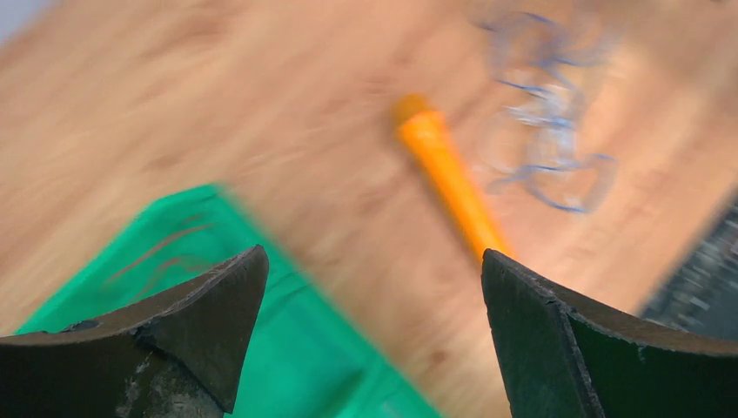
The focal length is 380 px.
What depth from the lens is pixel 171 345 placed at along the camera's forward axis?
0.260 feet

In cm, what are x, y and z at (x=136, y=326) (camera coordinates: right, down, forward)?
(-4.7, 2.2, 7.3)

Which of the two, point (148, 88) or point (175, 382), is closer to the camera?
point (175, 382)

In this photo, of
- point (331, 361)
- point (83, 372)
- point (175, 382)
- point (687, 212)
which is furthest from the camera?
point (687, 212)

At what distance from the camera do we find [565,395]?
3.31 inches

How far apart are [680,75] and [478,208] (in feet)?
0.955

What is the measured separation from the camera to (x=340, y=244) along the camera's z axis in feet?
1.273

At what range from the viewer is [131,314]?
8.1 cm

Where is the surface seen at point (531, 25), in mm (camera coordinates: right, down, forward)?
(178, -214, 427)

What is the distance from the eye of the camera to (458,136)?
15.99 inches

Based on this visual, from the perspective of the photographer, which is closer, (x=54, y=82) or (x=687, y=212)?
(x=687, y=212)

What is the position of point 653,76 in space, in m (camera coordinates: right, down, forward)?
(0.311, -0.153, 0.416)

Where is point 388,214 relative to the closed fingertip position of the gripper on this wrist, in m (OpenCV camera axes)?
(0.015, -0.015, 0.243)

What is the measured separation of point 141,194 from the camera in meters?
0.397

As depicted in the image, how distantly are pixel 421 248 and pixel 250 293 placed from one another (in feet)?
0.893

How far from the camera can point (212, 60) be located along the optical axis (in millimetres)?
421

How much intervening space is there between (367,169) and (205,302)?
31.4cm

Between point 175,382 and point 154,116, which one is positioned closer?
point 175,382

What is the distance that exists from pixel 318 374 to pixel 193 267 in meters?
0.165

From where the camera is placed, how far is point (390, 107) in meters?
0.411

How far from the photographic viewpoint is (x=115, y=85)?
0.417 metres

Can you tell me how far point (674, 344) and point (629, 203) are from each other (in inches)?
15.57

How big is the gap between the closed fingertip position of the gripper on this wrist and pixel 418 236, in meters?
0.244

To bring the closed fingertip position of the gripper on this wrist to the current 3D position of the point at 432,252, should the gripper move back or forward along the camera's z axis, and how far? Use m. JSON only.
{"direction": "forward", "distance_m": 0.237}

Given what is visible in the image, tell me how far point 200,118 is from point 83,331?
0.387 m

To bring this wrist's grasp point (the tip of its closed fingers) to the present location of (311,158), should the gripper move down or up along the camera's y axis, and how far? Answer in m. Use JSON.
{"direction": "up", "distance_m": 0.076}

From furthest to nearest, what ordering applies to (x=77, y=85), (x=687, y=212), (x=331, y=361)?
1. (x=77, y=85)
2. (x=687, y=212)
3. (x=331, y=361)
